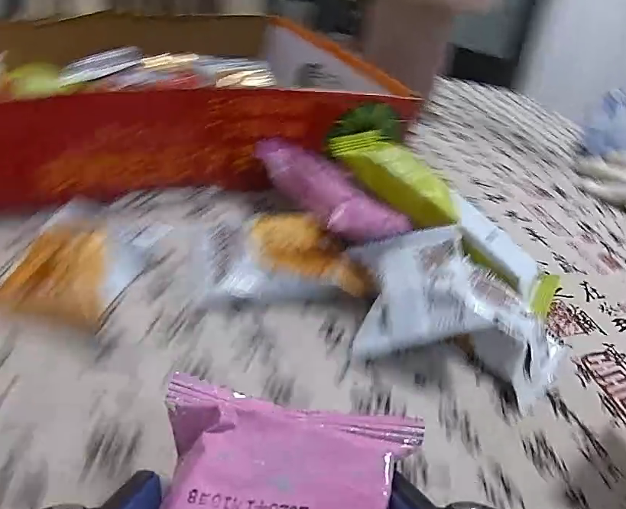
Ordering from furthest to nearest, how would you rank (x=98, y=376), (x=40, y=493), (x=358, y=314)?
1. (x=358, y=314)
2. (x=98, y=376)
3. (x=40, y=493)

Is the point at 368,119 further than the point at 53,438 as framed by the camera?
Yes

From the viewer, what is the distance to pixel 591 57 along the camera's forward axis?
239.2 centimetres

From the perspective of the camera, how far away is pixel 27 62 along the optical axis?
0.406 meters

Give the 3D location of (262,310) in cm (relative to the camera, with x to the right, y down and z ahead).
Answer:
(-2.2, 2.4, 24.9)

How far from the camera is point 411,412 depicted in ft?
0.713

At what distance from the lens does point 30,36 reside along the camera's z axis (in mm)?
397

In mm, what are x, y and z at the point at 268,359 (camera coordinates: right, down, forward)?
(-17, 41, 224)

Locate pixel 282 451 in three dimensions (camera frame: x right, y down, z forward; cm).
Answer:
(-0.7, 4.7, 13.2)

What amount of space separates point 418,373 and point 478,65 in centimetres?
220.6

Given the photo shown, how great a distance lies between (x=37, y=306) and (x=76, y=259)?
26 mm

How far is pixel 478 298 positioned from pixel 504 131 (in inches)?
16.26

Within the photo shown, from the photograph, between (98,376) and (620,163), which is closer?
(98,376)

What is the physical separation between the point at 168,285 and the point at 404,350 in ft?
0.355

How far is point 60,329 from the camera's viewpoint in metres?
0.211

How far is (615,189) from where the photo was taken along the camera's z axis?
0.500m

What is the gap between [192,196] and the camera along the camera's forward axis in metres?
0.319

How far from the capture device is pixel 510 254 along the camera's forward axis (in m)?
0.297

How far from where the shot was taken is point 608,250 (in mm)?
409

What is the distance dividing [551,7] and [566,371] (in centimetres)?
266.5

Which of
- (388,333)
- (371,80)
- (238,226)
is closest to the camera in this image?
(388,333)

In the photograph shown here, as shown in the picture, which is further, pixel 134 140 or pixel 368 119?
pixel 368 119

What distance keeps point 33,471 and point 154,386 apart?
2.21 inches
